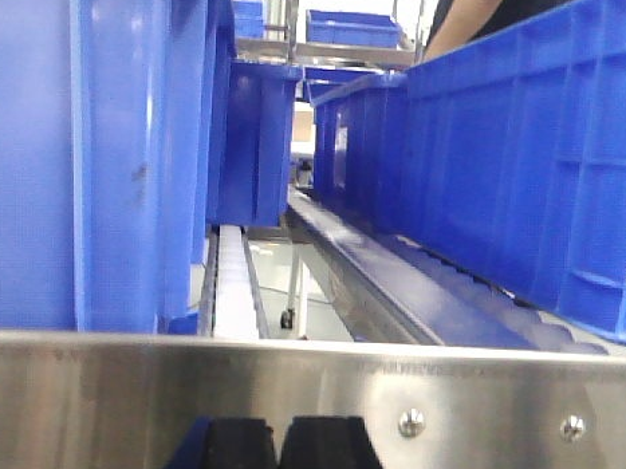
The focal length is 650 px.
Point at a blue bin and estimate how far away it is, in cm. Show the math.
Pixel: (556, 177)
Edge pixels: (556, 10), (556, 311)
Apparent size = 311 - 10 = 301 px
True size ≈ 16.4 cm
Depth = focal length · true size / apparent size = 650 · 16.4 / 301 = 35.4 cm
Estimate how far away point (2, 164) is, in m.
0.223
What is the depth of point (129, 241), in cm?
23.9
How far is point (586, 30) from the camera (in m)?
0.332
